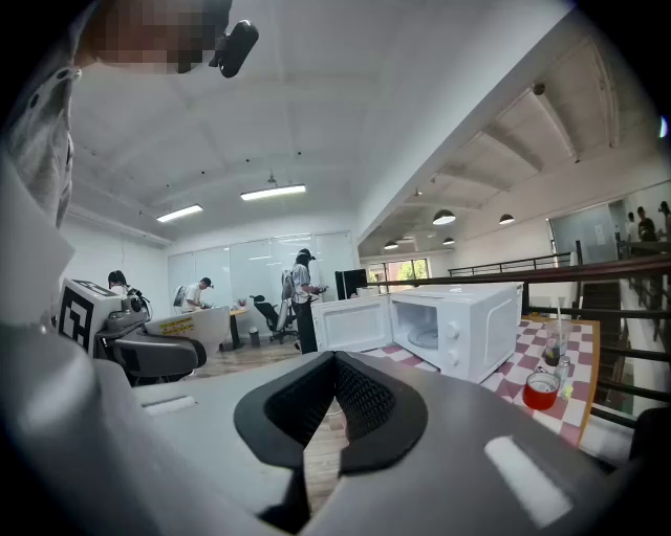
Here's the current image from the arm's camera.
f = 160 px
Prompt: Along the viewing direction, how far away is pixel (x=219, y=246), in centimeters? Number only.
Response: 347.9

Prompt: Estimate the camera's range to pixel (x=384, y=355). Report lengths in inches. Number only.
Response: 24.0

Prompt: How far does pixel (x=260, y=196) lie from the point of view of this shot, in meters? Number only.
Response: 2.602

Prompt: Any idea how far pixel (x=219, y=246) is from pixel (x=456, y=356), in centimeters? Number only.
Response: 462.3

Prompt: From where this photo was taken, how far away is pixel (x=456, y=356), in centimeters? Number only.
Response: 30.7

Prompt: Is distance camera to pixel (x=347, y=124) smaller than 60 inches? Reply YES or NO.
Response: NO

